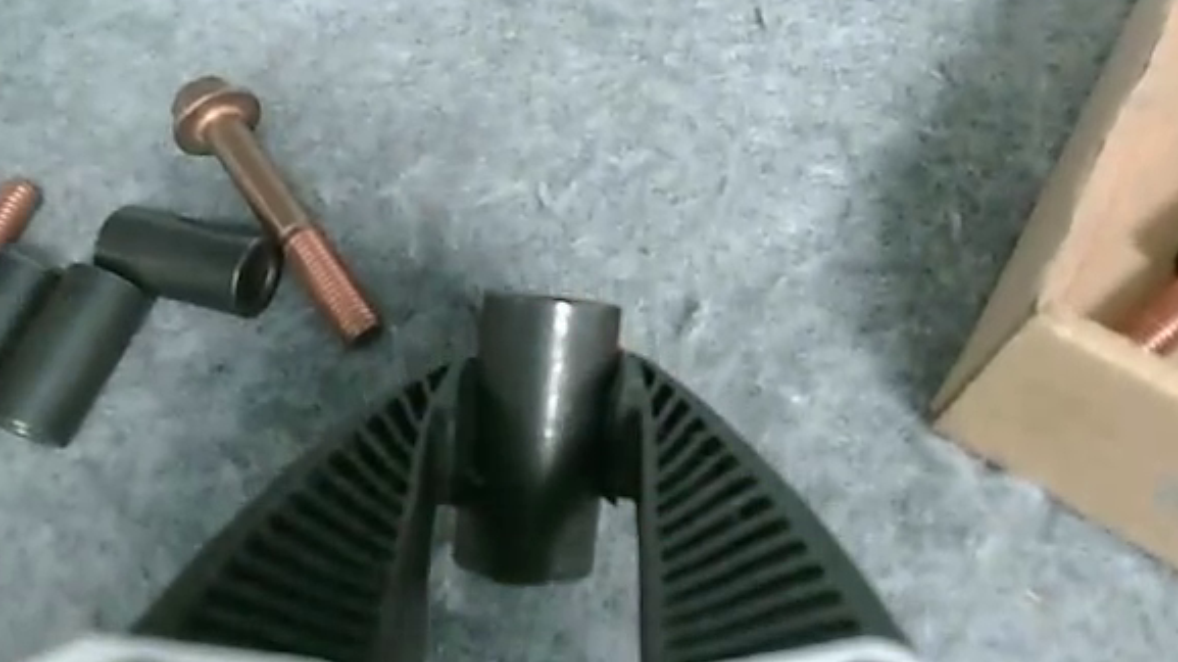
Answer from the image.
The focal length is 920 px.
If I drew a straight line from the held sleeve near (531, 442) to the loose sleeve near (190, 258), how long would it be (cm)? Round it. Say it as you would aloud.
ten centimetres

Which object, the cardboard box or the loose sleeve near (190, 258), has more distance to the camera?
the loose sleeve

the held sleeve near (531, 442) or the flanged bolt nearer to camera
the held sleeve

